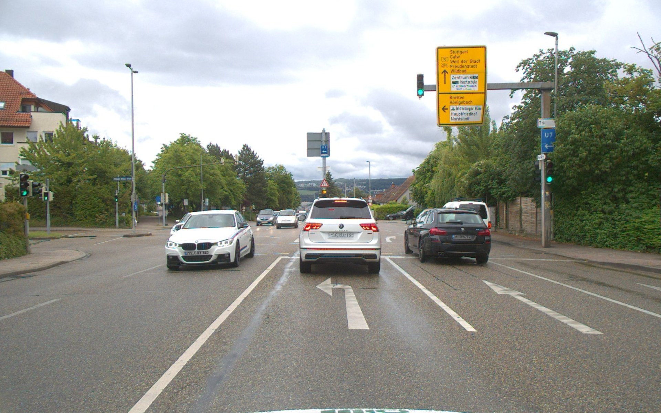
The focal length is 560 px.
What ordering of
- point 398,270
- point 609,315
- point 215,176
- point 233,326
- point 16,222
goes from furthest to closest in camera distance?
point 215,176, point 16,222, point 398,270, point 609,315, point 233,326

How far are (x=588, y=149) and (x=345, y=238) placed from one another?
12.4 metres

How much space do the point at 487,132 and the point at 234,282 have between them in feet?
92.8

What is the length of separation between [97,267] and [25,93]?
48.0 metres

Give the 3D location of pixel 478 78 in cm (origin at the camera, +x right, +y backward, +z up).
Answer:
(563, -2192, 467)

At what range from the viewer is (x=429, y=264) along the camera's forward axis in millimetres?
14711

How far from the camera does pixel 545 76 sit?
2466cm

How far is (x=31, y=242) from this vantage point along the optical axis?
69.2ft

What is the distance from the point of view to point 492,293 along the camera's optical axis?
9.65 m

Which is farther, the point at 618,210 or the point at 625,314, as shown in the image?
the point at 618,210

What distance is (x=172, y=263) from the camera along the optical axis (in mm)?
15908

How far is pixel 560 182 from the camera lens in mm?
22065

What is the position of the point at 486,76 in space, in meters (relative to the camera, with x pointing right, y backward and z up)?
(5.92, -21.90, 4.74)

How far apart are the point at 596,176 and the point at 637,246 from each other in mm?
4688

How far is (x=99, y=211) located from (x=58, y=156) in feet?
17.5

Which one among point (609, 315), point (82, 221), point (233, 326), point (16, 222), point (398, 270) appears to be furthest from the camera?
point (82, 221)

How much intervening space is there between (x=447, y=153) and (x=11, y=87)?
43104 millimetres

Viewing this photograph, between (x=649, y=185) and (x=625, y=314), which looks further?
(x=649, y=185)

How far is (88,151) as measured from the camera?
4761cm

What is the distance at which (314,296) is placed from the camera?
9.18m

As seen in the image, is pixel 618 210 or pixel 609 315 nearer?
pixel 609 315

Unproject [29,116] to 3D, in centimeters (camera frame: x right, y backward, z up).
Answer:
(-2902, -5260, 783)

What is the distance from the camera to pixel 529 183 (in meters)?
27.4
